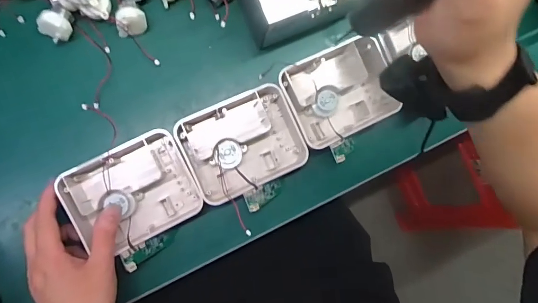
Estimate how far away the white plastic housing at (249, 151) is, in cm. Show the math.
Opposite edges: (188, 169), (295, 121)
Physical size ≈ 13.2 cm
Size in pixels = √((295 - 188)² + (169 - 121)²) = 117 px
Focal length ≈ 370 px
Depth = focal length · physical size / size in pixels = 370 · 13.2 / 117 = 41.7 cm
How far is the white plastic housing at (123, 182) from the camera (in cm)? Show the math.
Opposite edges: (70, 222), (185, 164)
Physical size ≈ 14.0 cm
Size in pixels = √((185 - 70)² + (222 - 164)²) = 129 px
Depth = focal length · physical size / size in pixels = 370 · 14.0 / 129 = 40.2 cm
